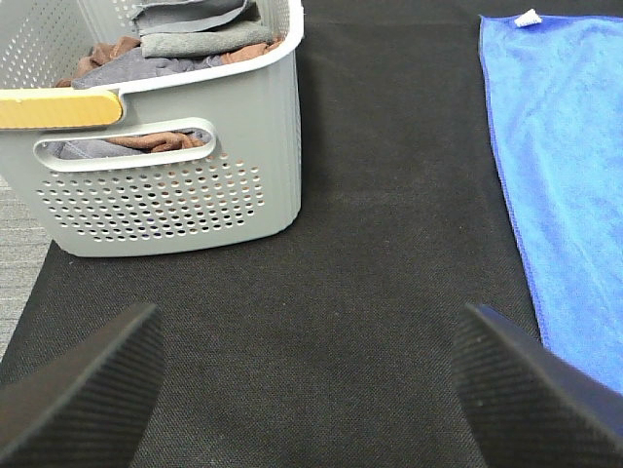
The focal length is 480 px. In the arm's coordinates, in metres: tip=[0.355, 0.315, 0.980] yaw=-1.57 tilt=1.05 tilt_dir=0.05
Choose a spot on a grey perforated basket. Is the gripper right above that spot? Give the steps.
Grey perforated basket: pixel (165, 195)
Spot straight below the gripper: below the image
Error right in the image ≈ -0.122 m
Error up in the image ≈ 0.198 m
Image right, in the arm's axes = (cos(yaw), sin(yaw)) = (cos(-1.57), sin(-1.57)) = (0.001, -1.000)
Image up, in the arm's axes = (-sin(yaw), cos(yaw)) = (1.000, 0.001)
Move = error right * image right + error up * image up = -0.122 * (0.001, -1.000) + 0.198 * (1.000, 0.001) = (0.198, 0.122) m
Target = tip + move = (0.355, 0.315) + (0.198, 0.122) = (0.553, 0.437) m
Distance to move = sqrt(0.198^2 + 0.122^2) = 0.233 m
Lined up (within 0.02 m)? 0.233 >= 0.02, so no
